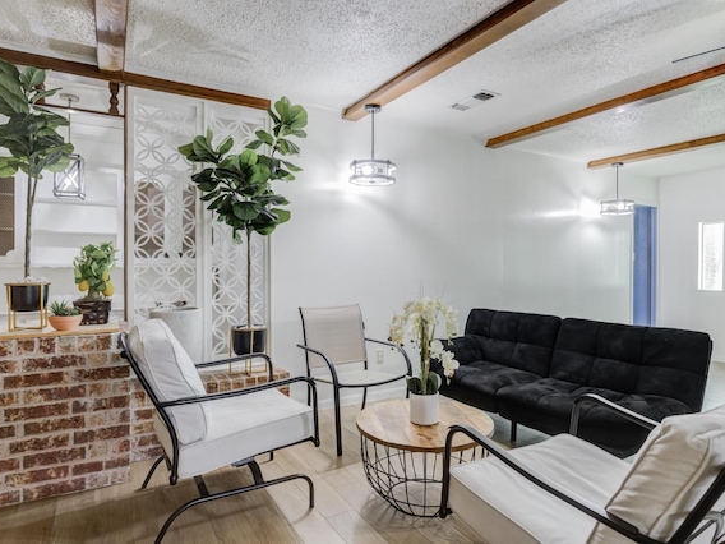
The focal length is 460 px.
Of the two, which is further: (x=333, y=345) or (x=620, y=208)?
(x=620, y=208)

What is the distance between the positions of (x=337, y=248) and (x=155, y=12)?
87.2 inches

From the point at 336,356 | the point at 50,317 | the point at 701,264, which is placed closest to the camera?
the point at 50,317

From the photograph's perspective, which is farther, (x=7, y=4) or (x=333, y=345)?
(x=333, y=345)

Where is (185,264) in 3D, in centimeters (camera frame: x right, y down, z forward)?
(-134, -5, 352)

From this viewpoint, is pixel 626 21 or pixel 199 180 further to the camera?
pixel 199 180

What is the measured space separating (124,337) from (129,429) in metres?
0.62

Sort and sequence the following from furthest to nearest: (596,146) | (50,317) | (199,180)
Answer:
(596,146)
(199,180)
(50,317)

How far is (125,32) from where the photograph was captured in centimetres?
258

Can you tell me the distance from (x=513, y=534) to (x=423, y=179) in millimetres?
3669

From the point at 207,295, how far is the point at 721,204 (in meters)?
6.78

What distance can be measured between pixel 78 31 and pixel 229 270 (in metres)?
1.80

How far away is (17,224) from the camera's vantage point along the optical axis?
3766 mm

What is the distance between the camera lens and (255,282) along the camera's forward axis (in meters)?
3.78

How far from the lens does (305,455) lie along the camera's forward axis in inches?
121

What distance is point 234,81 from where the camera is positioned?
3.55 m

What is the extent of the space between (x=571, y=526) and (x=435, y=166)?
150 inches

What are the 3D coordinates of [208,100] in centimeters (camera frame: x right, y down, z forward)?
(-119, -133, 359)

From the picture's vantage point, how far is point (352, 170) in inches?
158

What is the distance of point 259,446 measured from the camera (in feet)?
7.17

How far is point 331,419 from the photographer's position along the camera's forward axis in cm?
380

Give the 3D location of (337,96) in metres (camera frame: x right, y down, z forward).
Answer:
(-0.20, -1.45, 3.81)

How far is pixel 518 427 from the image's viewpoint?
3.59 meters
